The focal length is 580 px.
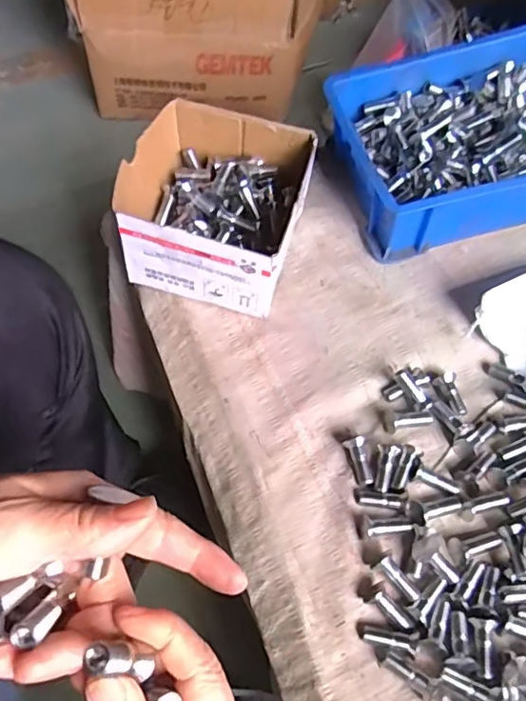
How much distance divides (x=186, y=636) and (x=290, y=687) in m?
0.195

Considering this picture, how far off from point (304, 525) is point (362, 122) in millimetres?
393

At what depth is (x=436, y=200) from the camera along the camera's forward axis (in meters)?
0.482

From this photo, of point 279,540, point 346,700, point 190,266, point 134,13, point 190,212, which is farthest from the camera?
point 134,13

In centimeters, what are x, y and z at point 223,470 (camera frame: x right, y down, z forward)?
(-3.0, 9.3, 43.7)

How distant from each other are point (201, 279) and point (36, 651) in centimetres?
32.2

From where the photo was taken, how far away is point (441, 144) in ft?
1.790

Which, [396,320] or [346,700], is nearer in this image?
[346,700]

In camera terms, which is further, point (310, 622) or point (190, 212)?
point (190, 212)

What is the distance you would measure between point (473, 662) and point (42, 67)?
124.6cm

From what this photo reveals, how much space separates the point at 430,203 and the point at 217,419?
0.247 m

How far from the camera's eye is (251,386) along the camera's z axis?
18.32 inches

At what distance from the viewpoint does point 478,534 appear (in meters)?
0.414

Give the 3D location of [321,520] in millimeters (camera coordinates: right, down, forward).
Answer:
(43, 124, 412)

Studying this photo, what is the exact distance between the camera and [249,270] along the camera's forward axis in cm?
44.7

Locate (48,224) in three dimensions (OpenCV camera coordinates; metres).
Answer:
(-0.356, -0.206, 0.964)

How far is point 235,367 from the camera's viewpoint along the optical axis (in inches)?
18.64

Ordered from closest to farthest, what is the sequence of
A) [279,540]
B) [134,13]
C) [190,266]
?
[279,540] → [190,266] → [134,13]

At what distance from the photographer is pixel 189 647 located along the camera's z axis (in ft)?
0.715

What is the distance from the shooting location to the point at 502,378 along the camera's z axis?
48.3cm

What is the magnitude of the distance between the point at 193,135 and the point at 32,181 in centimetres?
61.0

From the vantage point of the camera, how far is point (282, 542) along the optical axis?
0.399 m
